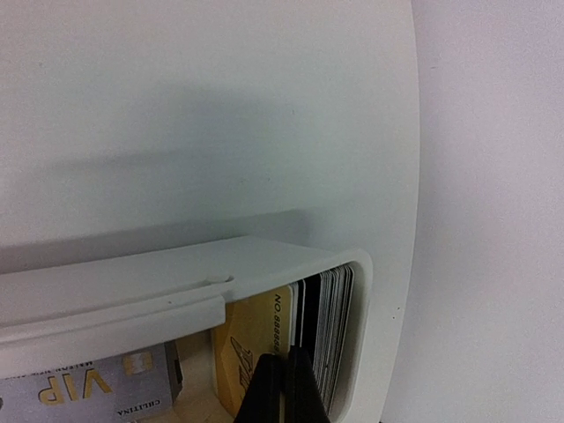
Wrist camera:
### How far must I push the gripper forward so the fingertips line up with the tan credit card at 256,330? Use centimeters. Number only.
1.1

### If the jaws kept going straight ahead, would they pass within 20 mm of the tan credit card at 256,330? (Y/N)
Y

